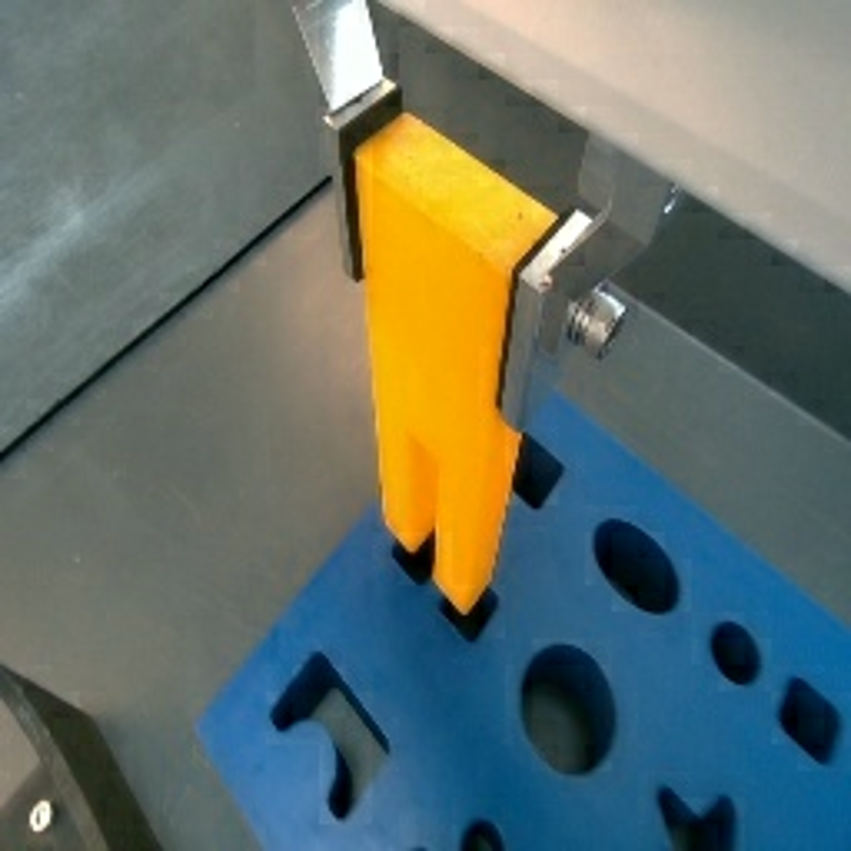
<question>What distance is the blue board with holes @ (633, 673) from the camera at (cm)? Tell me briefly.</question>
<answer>Estimated at 23.4 cm.</answer>
